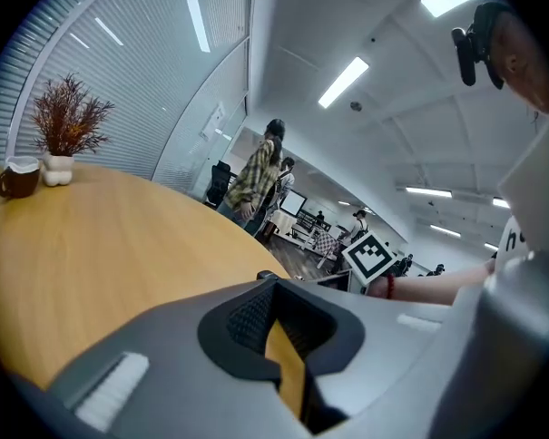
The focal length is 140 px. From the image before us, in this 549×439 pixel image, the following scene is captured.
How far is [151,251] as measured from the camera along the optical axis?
235mm

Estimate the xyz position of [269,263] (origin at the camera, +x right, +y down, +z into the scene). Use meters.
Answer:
(-0.020, 0.158, 0.479)

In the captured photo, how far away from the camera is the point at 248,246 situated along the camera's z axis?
53.3 centimetres

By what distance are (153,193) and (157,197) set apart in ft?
0.134

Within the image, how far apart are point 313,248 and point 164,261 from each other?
3.883 m

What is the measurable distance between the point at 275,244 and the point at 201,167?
2.083 m

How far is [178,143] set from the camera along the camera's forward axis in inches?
42.47

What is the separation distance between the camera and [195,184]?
2.102 meters

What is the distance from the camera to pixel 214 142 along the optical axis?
1925 mm

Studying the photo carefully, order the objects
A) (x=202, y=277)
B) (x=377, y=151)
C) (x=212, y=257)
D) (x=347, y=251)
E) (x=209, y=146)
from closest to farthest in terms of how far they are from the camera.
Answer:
1. (x=347, y=251)
2. (x=202, y=277)
3. (x=212, y=257)
4. (x=209, y=146)
5. (x=377, y=151)

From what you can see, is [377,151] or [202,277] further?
[377,151]

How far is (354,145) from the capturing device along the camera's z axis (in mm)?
3248

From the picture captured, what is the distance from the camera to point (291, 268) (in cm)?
227.4

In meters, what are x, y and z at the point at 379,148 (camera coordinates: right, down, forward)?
(2.903, -1.933, 2.935)

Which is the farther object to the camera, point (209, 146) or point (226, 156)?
point (226, 156)

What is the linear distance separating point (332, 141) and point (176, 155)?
11.618 ft

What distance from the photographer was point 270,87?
8.163 ft

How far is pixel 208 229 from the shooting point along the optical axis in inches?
19.12

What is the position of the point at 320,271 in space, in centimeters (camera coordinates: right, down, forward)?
(97.7, 111.7, 274.6)

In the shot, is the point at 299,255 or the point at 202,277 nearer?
the point at 202,277

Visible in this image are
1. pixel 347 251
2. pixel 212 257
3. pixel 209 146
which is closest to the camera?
pixel 347 251

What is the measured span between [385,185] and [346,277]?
16.725ft

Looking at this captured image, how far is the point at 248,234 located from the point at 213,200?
2089 millimetres
